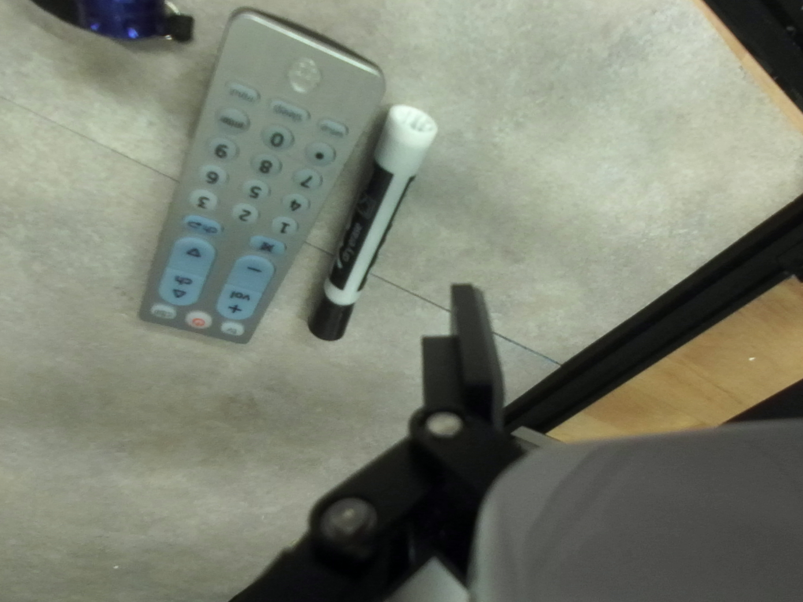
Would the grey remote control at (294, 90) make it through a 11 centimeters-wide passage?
yes
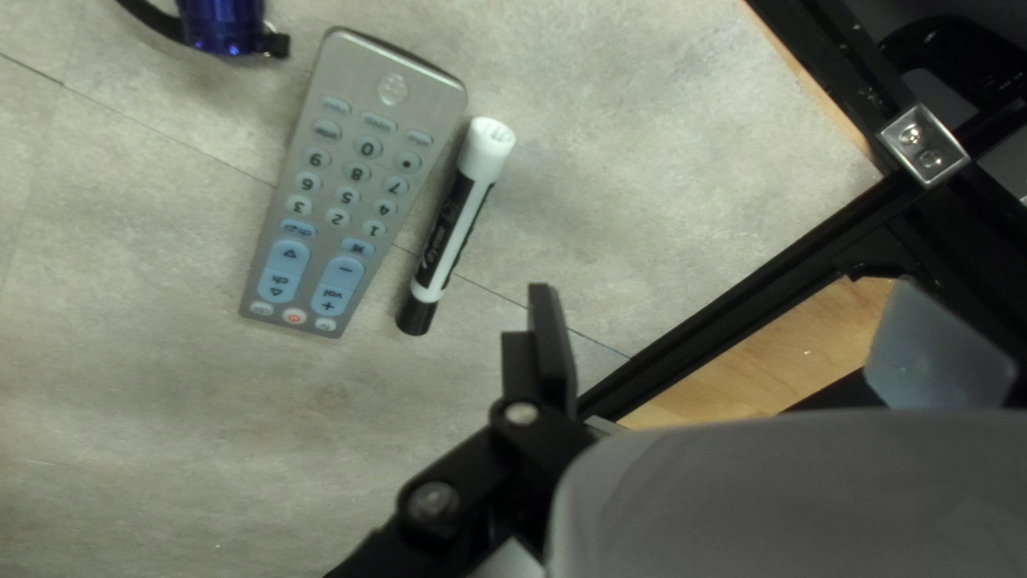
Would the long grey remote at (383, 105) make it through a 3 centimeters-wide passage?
no
